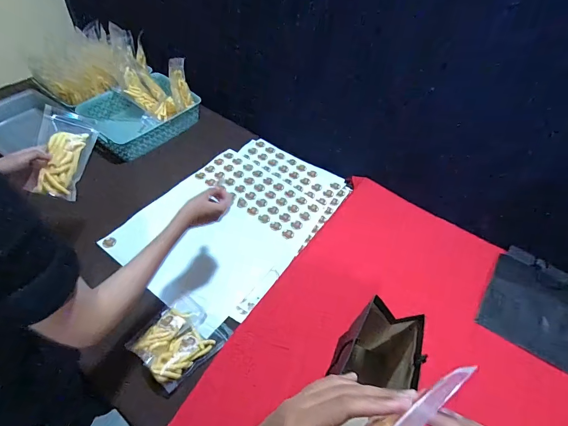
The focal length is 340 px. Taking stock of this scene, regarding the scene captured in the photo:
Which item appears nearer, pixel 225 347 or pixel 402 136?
pixel 225 347

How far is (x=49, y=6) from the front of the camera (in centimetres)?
145.6

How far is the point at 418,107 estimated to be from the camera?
3.011 feet

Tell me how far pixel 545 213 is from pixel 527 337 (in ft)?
1.021

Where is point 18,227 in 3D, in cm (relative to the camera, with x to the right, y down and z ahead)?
(-51.4, 2.9, 60.2)

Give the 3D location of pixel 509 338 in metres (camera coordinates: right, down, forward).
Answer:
(0.459, 0.260, 0.720)

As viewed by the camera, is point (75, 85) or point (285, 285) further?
point (75, 85)

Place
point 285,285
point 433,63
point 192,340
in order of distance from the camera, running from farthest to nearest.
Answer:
point 433,63
point 285,285
point 192,340

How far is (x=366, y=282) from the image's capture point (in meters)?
0.768

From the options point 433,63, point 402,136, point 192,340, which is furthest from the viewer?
point 402,136

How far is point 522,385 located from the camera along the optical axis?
0.695 meters

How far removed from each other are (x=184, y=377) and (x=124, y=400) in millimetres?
123

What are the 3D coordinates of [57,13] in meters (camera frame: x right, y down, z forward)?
(-1.041, -0.912, 1.504)

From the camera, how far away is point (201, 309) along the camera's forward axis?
0.710 metres

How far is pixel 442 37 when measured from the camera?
0.852 m

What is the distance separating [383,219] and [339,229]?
0.123 metres

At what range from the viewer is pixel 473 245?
862mm

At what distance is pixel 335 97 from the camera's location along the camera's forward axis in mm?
1038

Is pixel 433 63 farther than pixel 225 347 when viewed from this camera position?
Yes

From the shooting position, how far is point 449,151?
0.918 meters

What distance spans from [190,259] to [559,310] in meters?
0.811

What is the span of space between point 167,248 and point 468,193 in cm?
77.2

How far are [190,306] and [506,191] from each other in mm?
808
